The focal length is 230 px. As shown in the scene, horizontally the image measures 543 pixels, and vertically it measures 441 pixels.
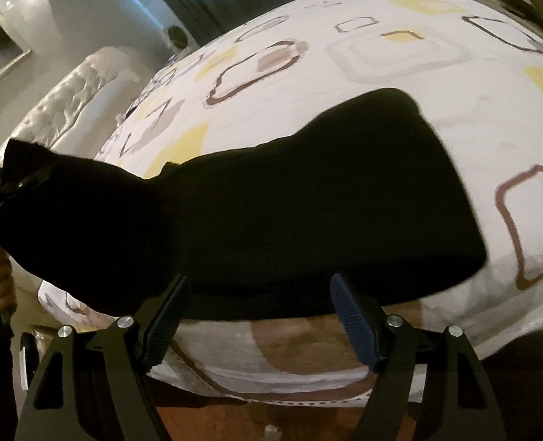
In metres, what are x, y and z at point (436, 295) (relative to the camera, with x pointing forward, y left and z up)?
(0.115, -0.109, -0.049)

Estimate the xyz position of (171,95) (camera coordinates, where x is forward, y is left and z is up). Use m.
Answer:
(0.724, 0.381, 0.483)

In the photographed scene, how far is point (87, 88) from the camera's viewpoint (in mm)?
905

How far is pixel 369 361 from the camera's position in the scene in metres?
0.063

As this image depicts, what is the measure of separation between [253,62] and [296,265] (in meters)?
0.524

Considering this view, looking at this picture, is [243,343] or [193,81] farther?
[193,81]

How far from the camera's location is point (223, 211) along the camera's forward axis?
0.222 meters

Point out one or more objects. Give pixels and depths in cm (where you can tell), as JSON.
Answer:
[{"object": "black pants", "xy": [298, 213], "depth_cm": 18.1}, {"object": "padded white headboard", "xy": [62, 105]}]

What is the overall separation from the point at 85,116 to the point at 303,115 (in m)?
1.341

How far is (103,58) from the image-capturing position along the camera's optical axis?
3.262 ft

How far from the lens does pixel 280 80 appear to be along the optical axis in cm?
35.3

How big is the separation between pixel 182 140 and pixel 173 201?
0.195 meters

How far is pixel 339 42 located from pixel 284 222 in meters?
0.413

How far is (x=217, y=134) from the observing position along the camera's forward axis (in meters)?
0.347

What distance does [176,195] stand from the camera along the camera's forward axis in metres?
0.277

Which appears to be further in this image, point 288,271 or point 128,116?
point 128,116

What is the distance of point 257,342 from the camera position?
0.548 ft

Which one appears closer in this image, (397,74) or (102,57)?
(397,74)
